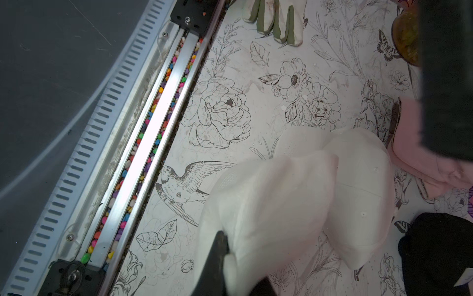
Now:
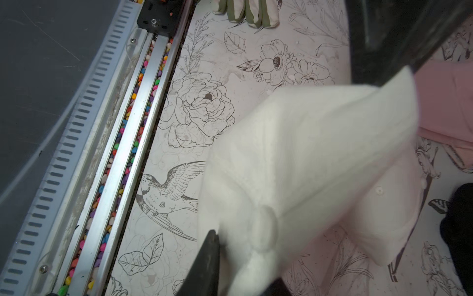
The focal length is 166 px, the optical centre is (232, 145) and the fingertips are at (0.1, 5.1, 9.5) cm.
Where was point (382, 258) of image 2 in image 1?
[353, 263]
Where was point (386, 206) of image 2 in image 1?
[365, 226]
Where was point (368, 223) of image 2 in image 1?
[349, 236]
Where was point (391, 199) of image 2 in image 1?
[370, 222]
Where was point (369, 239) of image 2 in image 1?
[347, 248]
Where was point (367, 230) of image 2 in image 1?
[347, 241]
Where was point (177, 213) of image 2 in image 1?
[191, 204]
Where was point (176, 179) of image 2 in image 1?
[192, 174]
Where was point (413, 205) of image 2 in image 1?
[385, 229]
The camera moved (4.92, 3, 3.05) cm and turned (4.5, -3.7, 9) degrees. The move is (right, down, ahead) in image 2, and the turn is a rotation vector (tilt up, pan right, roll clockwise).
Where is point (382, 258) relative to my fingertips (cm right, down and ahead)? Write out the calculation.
Match in image 1: (353, 263)
Lens distortion: small, but non-square pixels can throw off triangulation
Estimated depth ≈ 19.5 cm
Right of the camera ≈ 17.7 cm
Down from the camera ≈ 12.4 cm
From the fingertips = (right, down, depth) - fingertips = (17.7, 12.4, 19.5) - (0.1, 5.1, 9.5) = (17.6, 7.3, 10.0) cm
Would closing now pinch that exact spot? no
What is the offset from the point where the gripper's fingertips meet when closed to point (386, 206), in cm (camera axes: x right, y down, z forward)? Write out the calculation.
Match in image 1: (365, 226)
Lens distortion: small
Without the rotation = (365, 226) rotated by (-4.5, 3.7, -9) degrees = (403, 223)
Shift in x = 403 - 386 = 17 px
Pixels from centre = 403 - 232 = 171 px
Depth = (focal length · move right - pixels from centre · move ahead) / shift = (166 · 4.92 - 171 · 3.05) / 17 = (816.72 - 521.55) / 17 = 295.17 / 17 = 17.4 cm
Right of the camera ≈ 16.2 cm
Down from the camera ≈ 5.9 cm
From the fingertips = (right, down, depth) - fingertips = (16.2, 5.9, 17.4) - (0.1, 5.1, 9.5) = (16.1, 0.8, 7.9) cm
Would closing now pinch that exact spot? no
